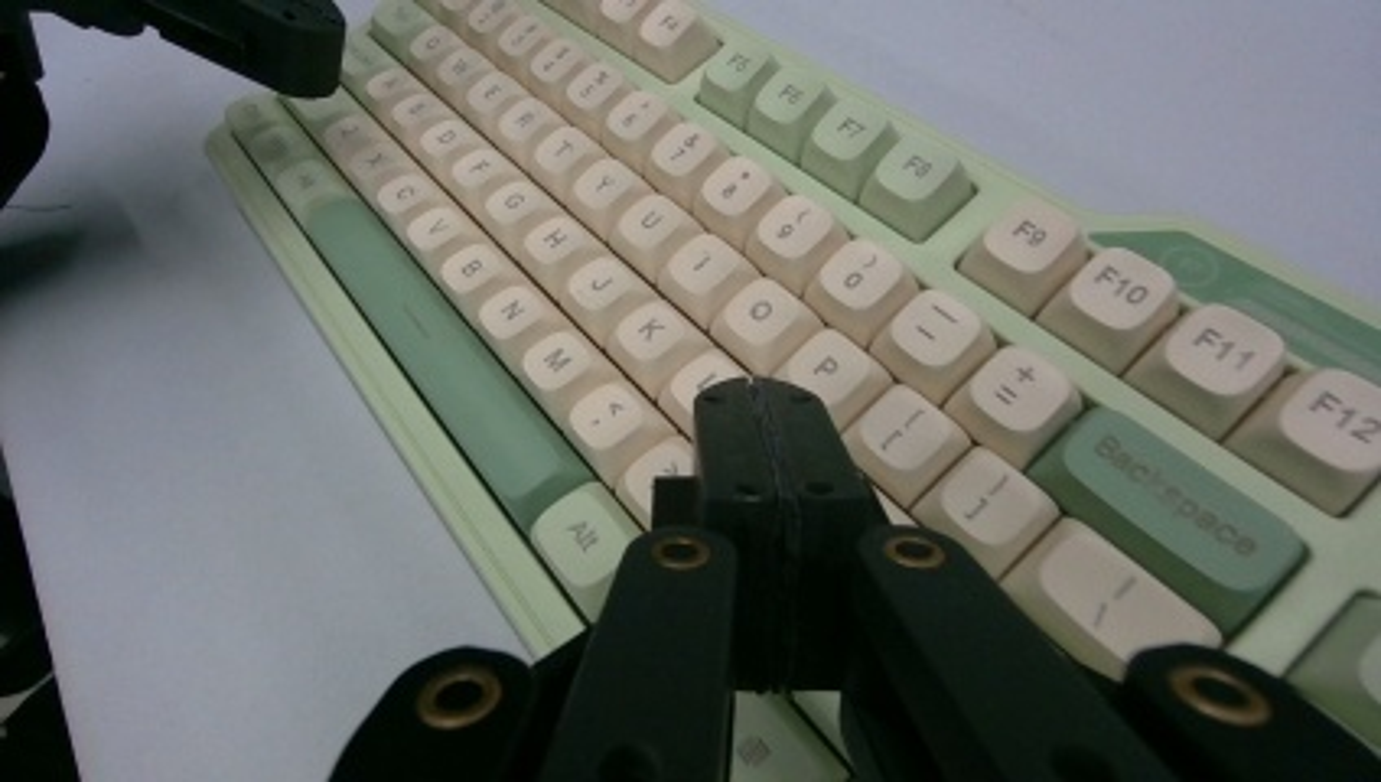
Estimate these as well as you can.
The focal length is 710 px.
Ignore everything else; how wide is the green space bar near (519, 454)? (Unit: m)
0.017 m.
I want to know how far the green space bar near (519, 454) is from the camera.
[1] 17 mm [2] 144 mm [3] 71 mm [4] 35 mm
[2] 144 mm
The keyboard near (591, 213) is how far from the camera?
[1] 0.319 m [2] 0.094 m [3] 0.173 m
[3] 0.173 m
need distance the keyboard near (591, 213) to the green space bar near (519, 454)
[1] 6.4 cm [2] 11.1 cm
[1] 6.4 cm
